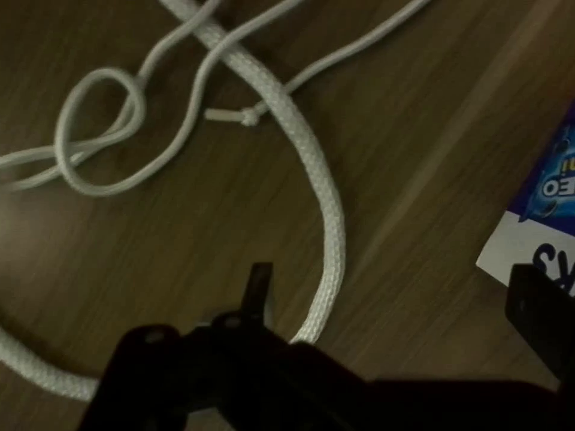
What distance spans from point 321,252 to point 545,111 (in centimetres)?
16.9

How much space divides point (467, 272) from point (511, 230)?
0.142 ft

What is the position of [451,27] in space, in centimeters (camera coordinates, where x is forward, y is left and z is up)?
(26.0, -9.9, 11.3)

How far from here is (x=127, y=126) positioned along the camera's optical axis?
0.260m

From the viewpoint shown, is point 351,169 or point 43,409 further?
point 43,409

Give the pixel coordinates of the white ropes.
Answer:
(277, 99)

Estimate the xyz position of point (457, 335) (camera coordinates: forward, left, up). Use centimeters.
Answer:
(30.8, -12.2, -8.6)

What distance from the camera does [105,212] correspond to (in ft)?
0.937

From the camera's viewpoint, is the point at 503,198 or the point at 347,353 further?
the point at 347,353

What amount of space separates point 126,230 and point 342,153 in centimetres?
14.7

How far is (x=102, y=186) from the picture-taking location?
275mm

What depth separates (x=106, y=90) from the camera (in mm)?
268

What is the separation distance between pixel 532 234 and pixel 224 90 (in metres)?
0.202

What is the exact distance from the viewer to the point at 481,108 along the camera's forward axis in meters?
0.271

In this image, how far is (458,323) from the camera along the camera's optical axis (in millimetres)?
306

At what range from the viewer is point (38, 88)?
269 mm

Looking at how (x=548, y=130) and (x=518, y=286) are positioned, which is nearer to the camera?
(x=518, y=286)

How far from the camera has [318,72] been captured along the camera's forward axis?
266 mm
